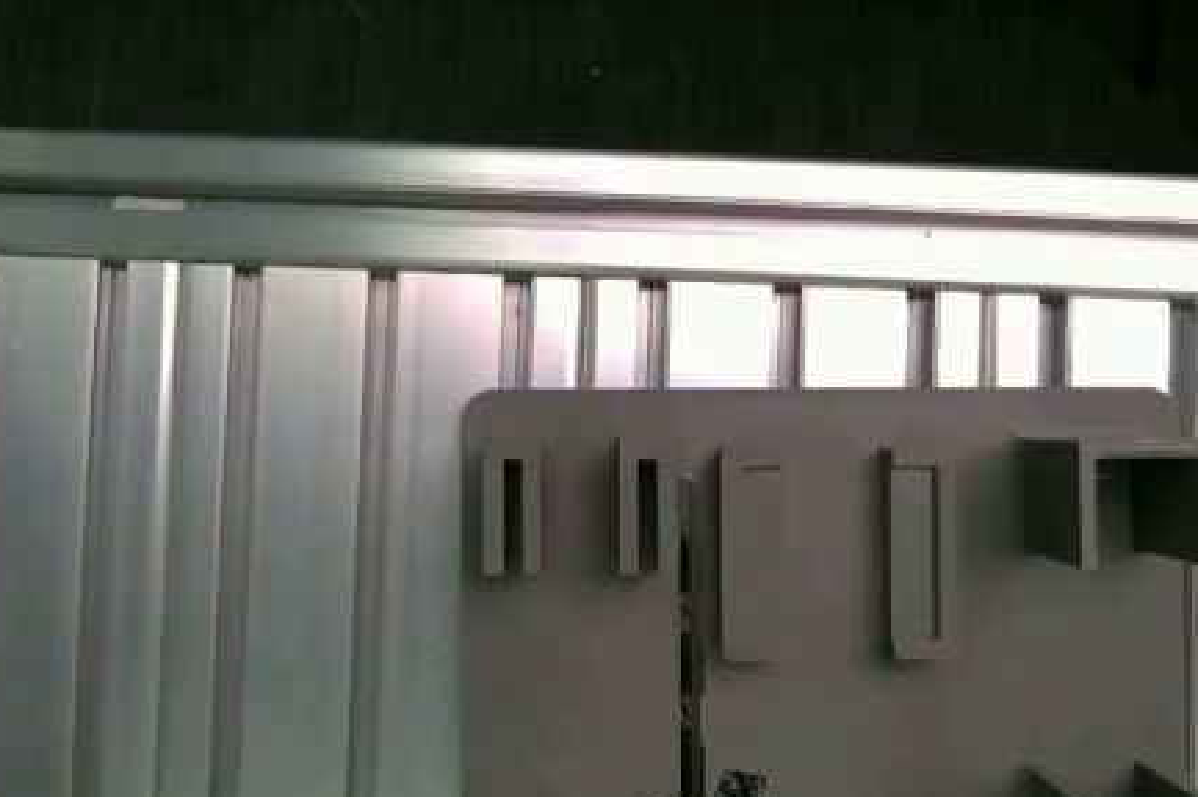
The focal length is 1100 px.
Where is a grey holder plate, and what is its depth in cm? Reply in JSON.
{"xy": [947, 579], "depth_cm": 30.3}
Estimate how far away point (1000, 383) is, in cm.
32.1
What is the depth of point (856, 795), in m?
0.311
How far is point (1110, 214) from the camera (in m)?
0.325
